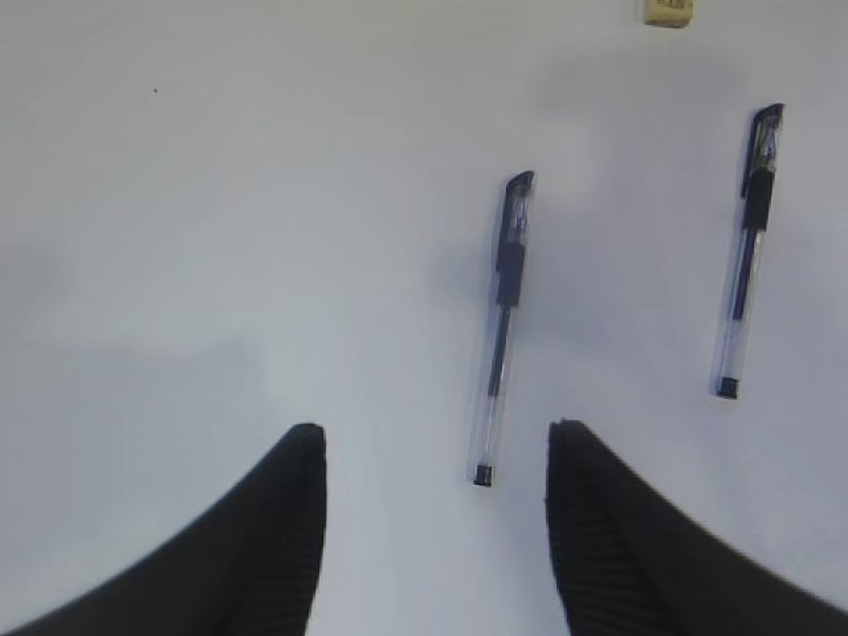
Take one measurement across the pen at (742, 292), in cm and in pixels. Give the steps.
True size ~ 14.8 cm
Edge pixels: (727, 398), (769, 106)
Size in pixels = sqrt((769 - 727)**2 + (398 - 106)**2) = 295 px
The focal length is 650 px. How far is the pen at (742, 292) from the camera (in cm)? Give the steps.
Depth = focal length * true size / size in pixels = 650 * 14.8 / 295 = 32.6 cm
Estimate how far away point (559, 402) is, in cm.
30.3
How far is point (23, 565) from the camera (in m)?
0.286
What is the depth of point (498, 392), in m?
0.303
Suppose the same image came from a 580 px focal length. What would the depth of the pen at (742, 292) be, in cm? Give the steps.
Depth = focal length * true size / size in pixels = 580 * 14.8 / 295 = 29.1 cm
